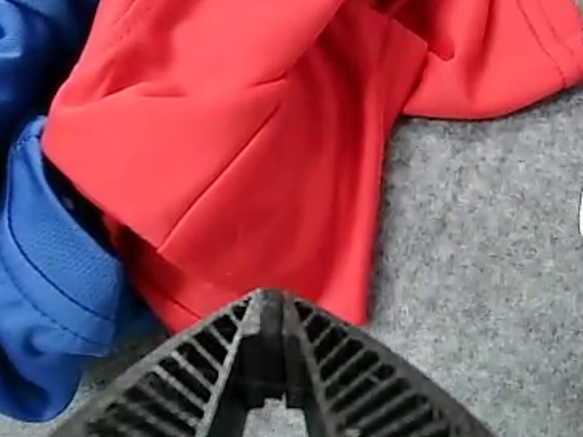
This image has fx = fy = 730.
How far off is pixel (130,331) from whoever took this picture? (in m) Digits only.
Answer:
0.247
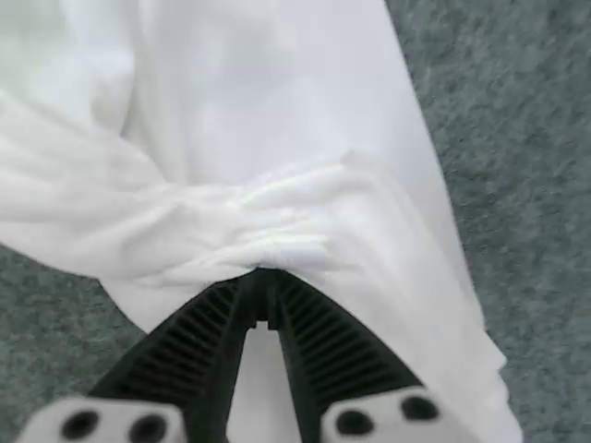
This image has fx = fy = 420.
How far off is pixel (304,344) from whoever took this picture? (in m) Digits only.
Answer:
0.099
